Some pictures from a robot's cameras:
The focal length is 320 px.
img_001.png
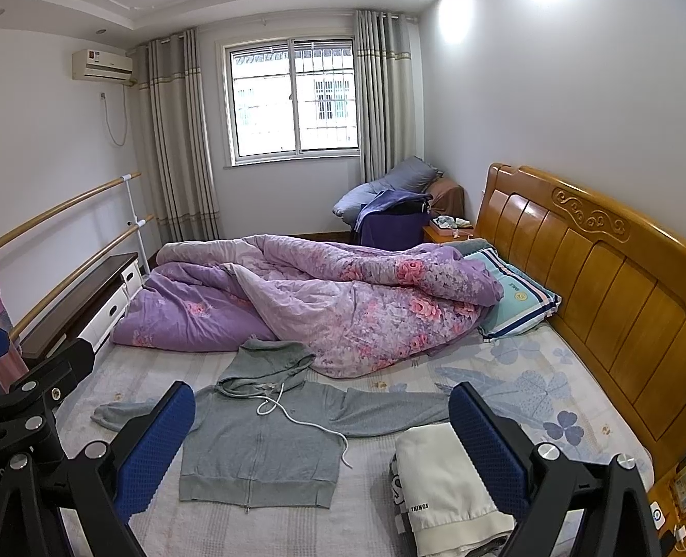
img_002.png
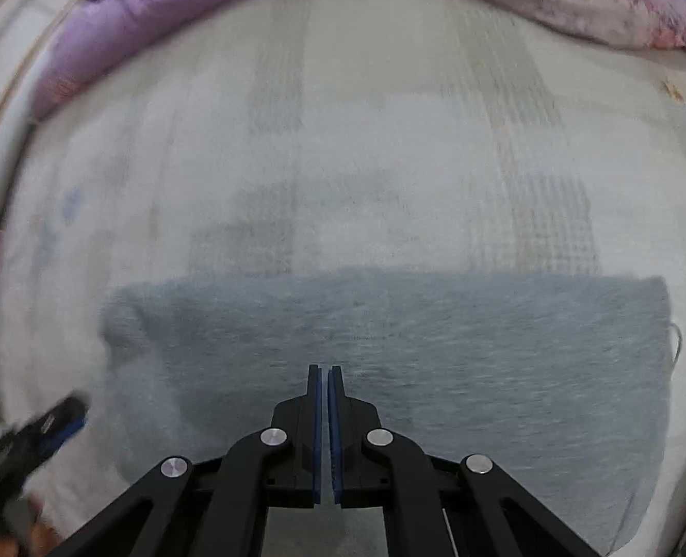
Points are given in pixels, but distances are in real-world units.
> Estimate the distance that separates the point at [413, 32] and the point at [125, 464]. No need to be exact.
2 feet.
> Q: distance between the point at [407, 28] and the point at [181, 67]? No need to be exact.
1 foot.
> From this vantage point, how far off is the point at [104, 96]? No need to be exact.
1 foot.
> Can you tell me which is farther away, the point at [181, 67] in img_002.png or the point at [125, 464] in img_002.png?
The point at [181, 67] in img_002.png.
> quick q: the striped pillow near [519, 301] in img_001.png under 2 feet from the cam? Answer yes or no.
No.
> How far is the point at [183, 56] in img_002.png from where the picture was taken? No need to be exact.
1 foot.
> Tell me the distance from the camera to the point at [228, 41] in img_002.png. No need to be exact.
1 foot.
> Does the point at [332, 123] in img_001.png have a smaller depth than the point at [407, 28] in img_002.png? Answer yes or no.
No.
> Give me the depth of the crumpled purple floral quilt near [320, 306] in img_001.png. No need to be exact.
4 feet.
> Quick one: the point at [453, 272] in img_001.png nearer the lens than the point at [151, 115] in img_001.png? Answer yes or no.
Yes.
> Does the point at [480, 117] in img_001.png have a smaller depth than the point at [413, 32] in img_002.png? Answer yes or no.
No.
